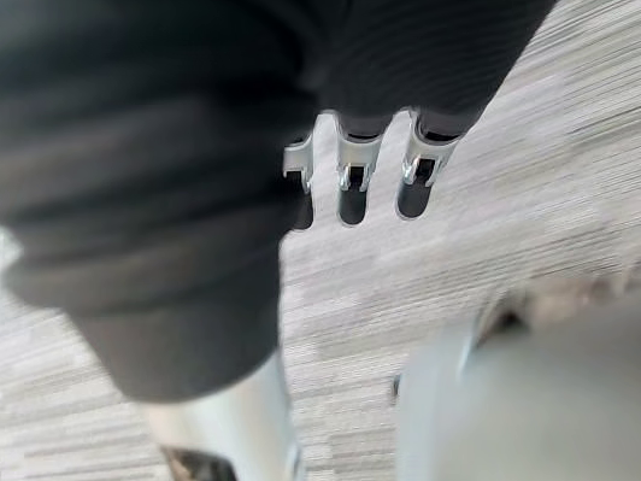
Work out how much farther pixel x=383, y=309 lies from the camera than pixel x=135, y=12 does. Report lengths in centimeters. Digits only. 54.8
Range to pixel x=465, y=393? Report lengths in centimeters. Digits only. 18.2
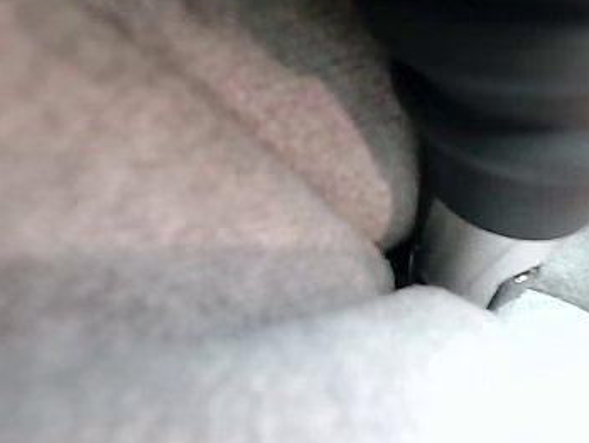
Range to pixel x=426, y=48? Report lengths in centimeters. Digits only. 5.6
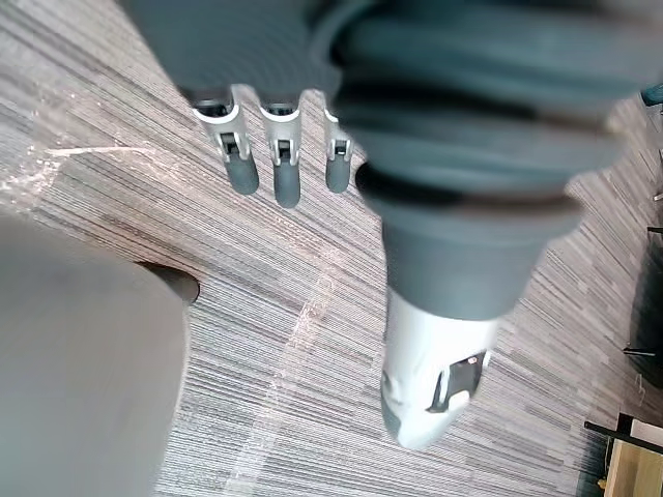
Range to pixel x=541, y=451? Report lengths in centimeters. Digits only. 97.1
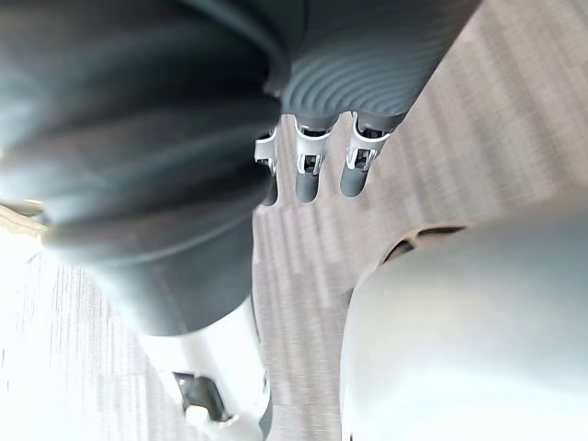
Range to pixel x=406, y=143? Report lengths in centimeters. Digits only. 59.0
